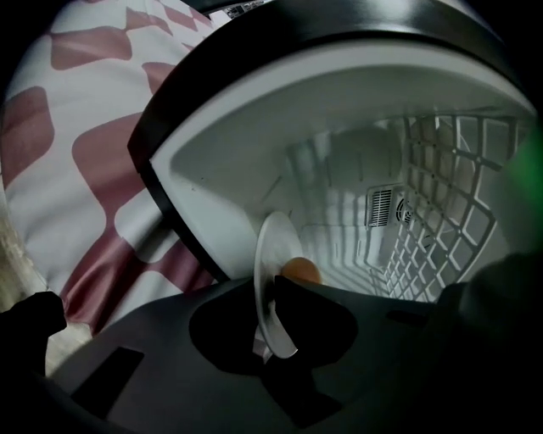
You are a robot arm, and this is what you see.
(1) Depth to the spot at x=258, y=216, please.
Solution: 0.124 metres.
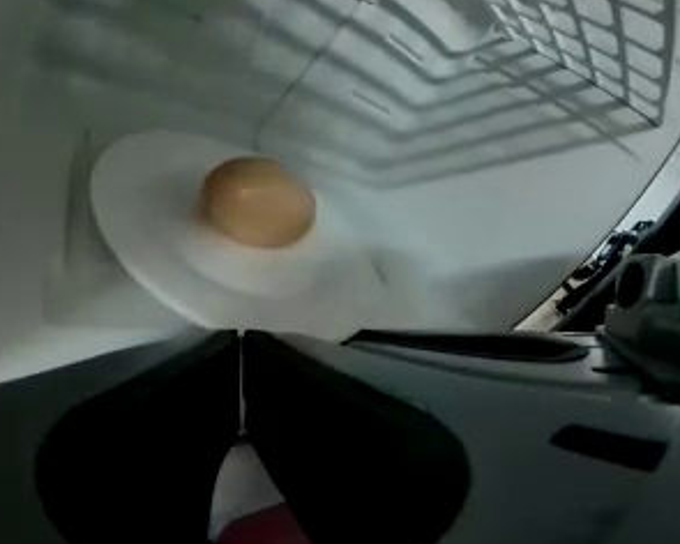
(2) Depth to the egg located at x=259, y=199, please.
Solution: 0.145 metres.
